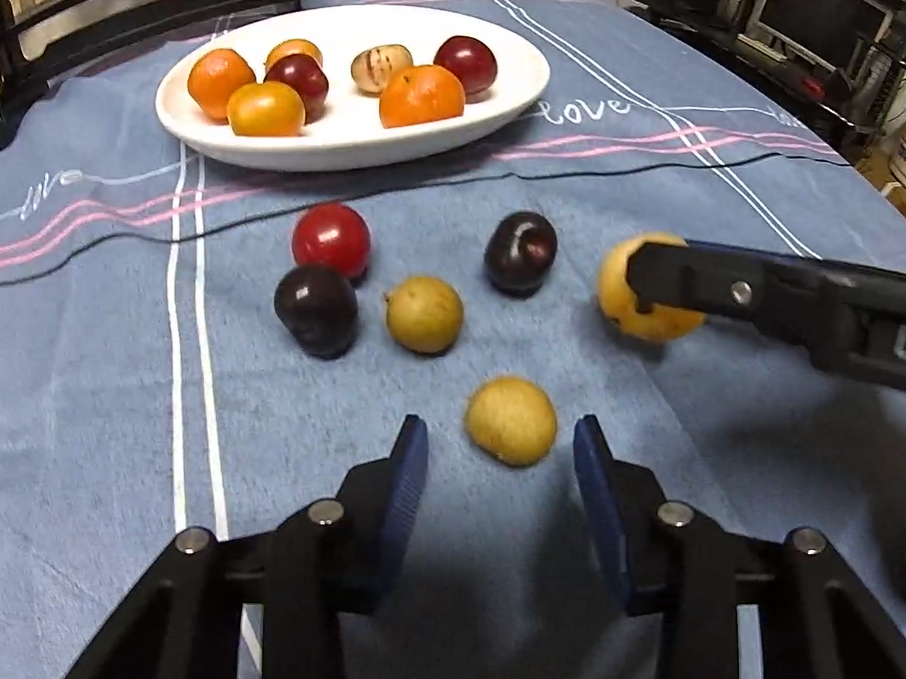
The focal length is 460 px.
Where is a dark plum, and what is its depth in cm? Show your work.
Pixel: (521, 251)
Opposite edges: (500, 291), (540, 214)
Span in pixels = sqrt((540 - 500)^2 + (291 - 214)^2) = 87 px
Real span: about 3.3 cm
Distance from the camera = focal length * real span / span in pixels = 460 * 3.3 / 87 = 17.4 cm
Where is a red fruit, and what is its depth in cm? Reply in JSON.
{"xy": [330, 234], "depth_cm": 15.6}
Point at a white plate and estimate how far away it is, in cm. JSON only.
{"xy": [421, 32], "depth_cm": 32.3}
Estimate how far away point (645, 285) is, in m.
0.131
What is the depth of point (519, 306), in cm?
17.8
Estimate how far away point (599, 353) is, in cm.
16.7
